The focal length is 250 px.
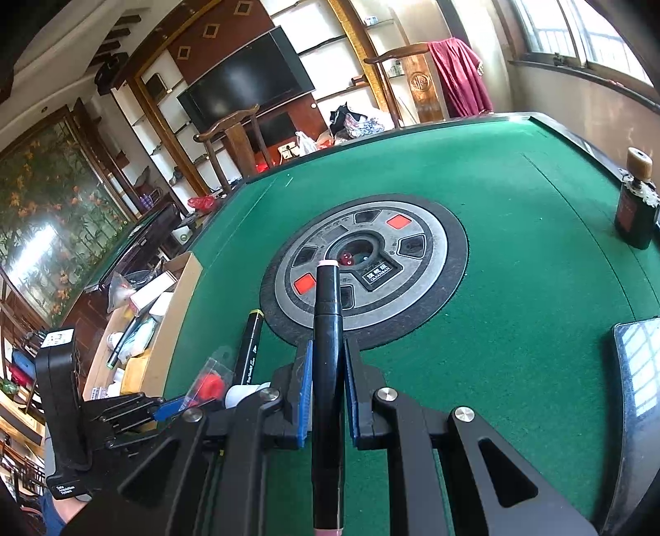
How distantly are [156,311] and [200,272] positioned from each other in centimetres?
11.1

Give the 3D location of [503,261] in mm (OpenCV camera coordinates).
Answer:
(150, -15, 179)

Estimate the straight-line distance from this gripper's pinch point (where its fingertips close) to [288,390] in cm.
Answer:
5.5

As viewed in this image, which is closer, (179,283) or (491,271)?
(491,271)

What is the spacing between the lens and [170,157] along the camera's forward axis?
2352 millimetres

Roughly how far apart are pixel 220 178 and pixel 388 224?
36.22 inches

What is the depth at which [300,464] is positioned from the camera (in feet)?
0.450

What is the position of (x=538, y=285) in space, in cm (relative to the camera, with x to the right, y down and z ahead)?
(16.6, 0.5, 14.8)

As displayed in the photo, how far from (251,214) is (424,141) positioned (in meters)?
0.379

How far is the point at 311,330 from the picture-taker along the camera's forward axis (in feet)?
0.712

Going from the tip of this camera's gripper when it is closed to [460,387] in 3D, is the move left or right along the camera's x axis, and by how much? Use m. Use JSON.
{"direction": "right", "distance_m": 0.082}

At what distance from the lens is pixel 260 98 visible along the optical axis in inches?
67.48

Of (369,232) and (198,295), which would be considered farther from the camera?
(198,295)

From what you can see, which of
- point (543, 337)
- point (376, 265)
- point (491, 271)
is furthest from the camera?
point (376, 265)

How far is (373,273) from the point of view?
0.233 m

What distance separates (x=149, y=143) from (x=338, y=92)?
2.256m

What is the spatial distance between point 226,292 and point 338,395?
265 mm

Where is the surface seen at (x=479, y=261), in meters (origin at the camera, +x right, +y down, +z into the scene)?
(0.131, -0.016, 0.191)

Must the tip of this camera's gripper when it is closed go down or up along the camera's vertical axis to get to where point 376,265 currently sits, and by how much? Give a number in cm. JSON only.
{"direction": "up", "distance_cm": 5.0}

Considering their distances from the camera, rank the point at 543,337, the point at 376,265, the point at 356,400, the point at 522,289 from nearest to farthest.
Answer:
the point at 356,400
the point at 543,337
the point at 522,289
the point at 376,265

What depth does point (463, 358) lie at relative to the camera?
14.5 cm

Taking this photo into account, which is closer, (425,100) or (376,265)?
(376,265)

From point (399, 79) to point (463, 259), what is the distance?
6.749 feet

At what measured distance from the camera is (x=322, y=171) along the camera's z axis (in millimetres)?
495

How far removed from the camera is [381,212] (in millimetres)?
299

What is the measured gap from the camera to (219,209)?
24.56 inches

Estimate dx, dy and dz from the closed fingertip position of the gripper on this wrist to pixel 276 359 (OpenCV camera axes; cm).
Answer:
(-4.5, 3.3, 8.1)
